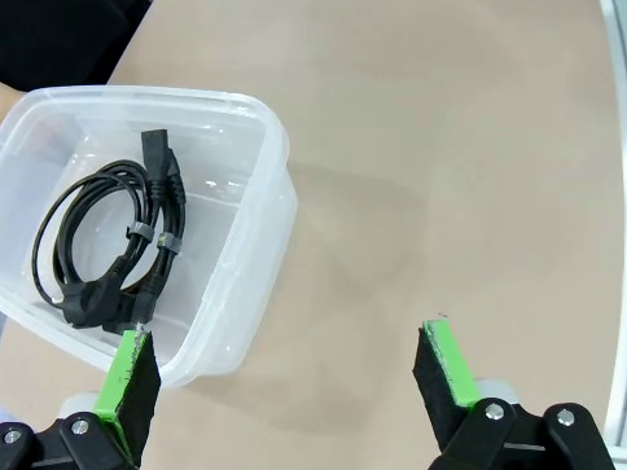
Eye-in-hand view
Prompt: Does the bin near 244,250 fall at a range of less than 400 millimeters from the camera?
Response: yes

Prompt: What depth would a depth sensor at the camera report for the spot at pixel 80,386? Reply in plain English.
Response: The spot at pixel 80,386 is at a depth of 405 millimeters.

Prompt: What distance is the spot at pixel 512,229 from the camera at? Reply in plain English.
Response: The scene depth at the spot at pixel 512,229 is 354 millimeters.

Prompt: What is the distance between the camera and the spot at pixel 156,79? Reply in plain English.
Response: The scene depth at the spot at pixel 156,79 is 531 millimeters.

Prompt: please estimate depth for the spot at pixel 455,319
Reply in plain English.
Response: The z-distance from the camera to the spot at pixel 455,319 is 342 millimeters.

